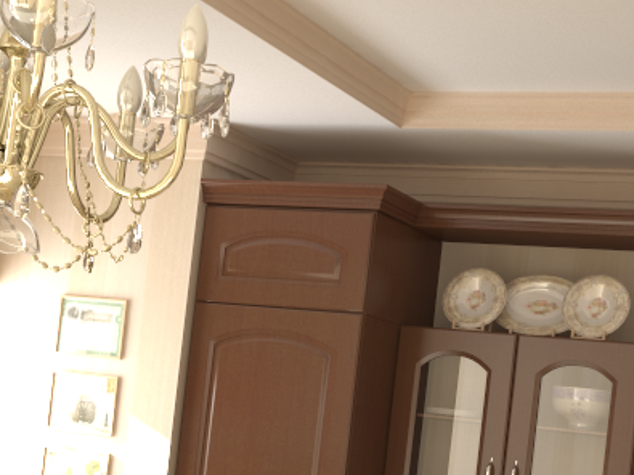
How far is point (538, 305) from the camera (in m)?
4.599
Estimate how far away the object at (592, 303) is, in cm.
450.0
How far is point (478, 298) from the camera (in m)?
4.636
